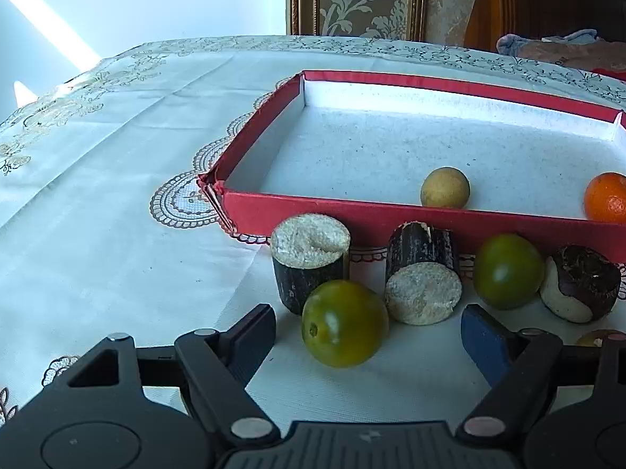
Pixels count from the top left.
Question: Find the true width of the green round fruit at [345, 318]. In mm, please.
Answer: It measures about 32 millimeters.

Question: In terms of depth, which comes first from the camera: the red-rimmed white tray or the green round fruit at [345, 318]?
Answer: Pretty sure it's the green round fruit.

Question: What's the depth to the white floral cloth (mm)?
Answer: It's about 204 millimeters away.

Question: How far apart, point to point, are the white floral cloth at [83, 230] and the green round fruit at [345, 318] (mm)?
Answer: Just about 186 millimeters.

